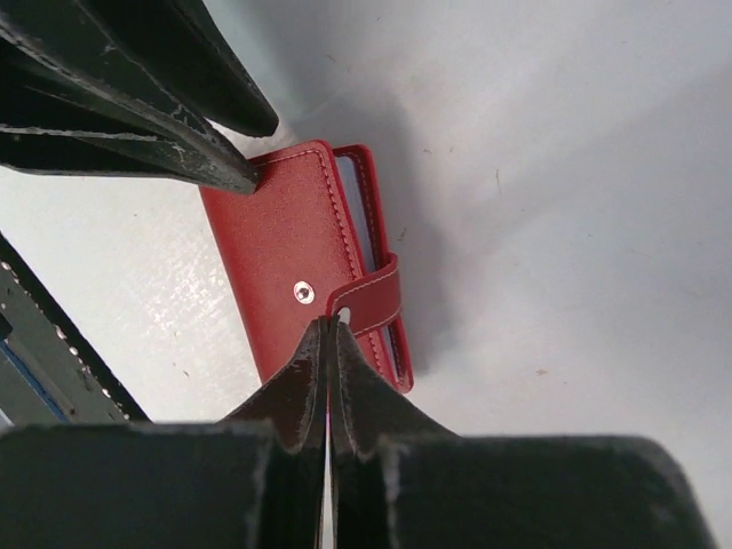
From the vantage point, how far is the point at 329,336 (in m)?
0.126

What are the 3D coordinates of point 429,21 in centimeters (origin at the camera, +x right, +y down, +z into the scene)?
(2.1, -8.3, 16.3)

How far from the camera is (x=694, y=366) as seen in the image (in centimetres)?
17.6

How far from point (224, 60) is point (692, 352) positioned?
0.182 meters

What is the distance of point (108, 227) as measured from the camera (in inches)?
9.79

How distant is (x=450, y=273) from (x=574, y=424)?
78mm

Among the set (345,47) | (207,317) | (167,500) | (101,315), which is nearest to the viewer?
(167,500)

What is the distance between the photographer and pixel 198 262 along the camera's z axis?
9.30 inches

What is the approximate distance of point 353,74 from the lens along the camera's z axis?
17.7 centimetres

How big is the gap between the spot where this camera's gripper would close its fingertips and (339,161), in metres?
0.059

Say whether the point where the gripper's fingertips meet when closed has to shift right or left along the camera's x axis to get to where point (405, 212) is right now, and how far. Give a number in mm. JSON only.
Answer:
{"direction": "right", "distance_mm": 26}

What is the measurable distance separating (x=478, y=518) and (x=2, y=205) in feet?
1.086

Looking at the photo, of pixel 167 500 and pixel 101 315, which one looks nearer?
pixel 167 500

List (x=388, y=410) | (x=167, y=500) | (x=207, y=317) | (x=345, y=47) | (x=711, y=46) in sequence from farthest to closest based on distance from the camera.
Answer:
(x=207, y=317)
(x=345, y=47)
(x=711, y=46)
(x=388, y=410)
(x=167, y=500)

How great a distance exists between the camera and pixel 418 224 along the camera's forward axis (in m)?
0.191

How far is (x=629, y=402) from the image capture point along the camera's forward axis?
188 millimetres

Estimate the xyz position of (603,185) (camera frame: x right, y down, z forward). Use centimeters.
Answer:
(7.6, -2.9, 16.4)

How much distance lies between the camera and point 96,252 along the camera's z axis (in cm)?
25.9

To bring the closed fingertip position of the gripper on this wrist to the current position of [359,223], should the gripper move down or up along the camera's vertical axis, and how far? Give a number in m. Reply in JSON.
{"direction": "up", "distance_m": 0.035}

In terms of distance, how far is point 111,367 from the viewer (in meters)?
0.292

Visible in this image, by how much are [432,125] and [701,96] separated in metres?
0.078

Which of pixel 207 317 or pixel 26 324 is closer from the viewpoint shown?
pixel 207 317

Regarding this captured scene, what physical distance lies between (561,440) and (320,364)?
7.6 centimetres

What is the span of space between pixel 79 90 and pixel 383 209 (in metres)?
0.109

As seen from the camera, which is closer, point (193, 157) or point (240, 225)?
point (193, 157)

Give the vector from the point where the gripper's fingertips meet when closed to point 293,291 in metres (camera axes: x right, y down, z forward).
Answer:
(-0.016, -0.011, 0.033)

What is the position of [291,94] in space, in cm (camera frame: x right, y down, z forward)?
(-2.9, -6.9, 18.8)
